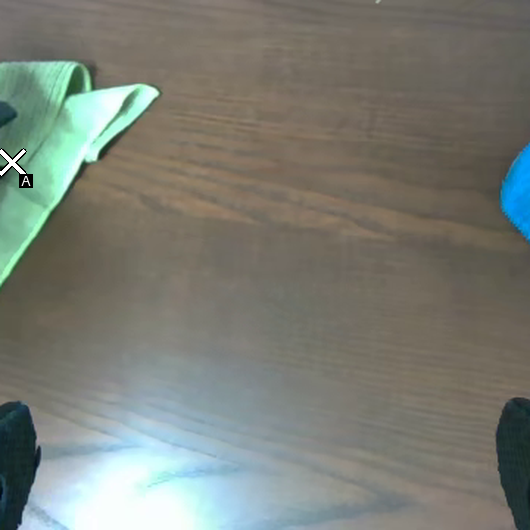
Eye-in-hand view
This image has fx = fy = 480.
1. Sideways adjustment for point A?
left: 21.3 cm
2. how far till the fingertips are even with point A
~33.1 cm
